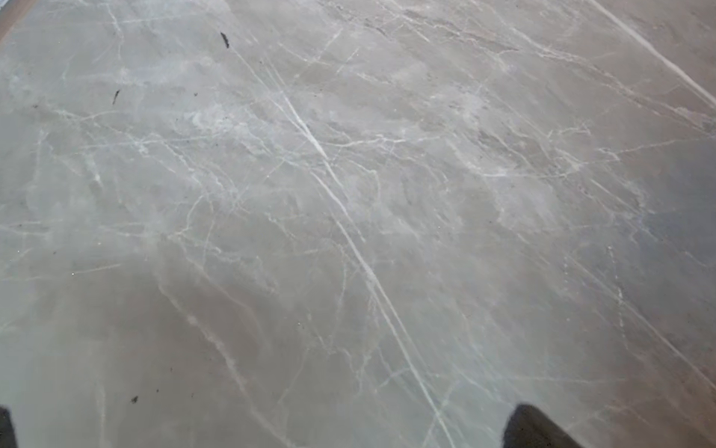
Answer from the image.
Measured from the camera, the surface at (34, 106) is 22.0 cm away.
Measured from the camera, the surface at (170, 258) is 20.0 cm away.
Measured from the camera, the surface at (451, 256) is 22.4 cm away.
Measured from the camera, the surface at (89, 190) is 20.6 cm away.
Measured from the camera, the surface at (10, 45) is 23.8 cm away.
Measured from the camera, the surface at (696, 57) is 31.0 cm away.
